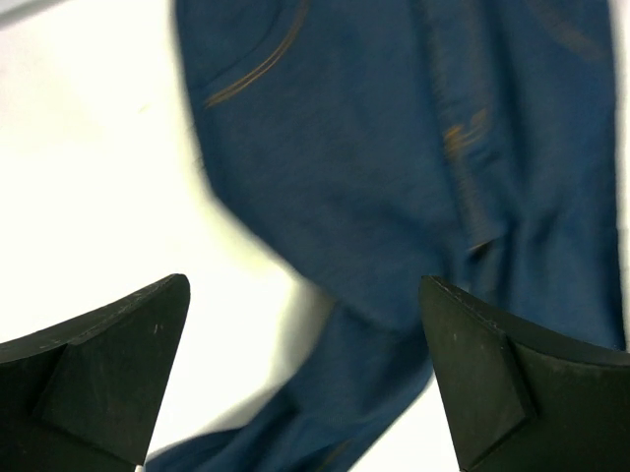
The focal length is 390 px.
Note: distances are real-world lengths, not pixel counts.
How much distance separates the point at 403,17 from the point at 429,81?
0.054 metres

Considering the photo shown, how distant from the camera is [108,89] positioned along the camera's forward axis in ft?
0.856

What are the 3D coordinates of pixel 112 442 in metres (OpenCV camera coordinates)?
(-0.052, 0.051, 0.097)

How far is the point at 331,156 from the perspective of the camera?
0.295m

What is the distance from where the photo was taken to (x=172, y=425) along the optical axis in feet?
0.965

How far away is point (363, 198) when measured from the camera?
0.990 feet

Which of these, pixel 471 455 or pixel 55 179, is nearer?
pixel 471 455

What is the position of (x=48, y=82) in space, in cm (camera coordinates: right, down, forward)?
(-17.8, -10.5, 25.1)

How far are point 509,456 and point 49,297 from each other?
28.9 centimetres

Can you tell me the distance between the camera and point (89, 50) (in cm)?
25.6

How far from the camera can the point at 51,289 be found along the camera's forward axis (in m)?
0.262

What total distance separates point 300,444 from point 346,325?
0.102 metres

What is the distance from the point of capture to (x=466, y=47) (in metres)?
0.316

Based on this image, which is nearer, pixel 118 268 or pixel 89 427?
pixel 89 427

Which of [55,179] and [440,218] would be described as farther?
[440,218]

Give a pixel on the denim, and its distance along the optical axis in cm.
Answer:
(393, 167), 30.3 cm

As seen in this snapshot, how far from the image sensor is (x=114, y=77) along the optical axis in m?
0.261
